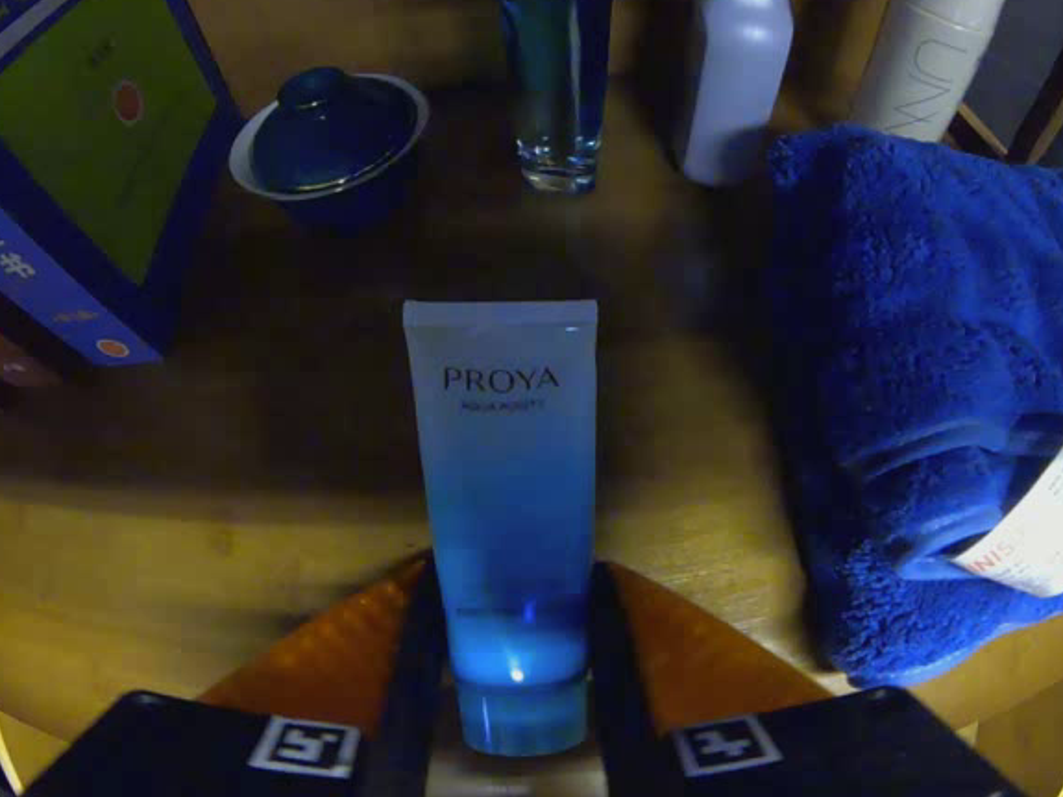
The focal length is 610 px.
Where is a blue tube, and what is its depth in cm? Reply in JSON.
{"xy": [507, 498], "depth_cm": 11.1}
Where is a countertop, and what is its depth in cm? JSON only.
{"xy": [156, 535], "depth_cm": 18.7}
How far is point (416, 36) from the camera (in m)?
0.255
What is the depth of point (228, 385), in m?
0.219
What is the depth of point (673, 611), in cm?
11.0
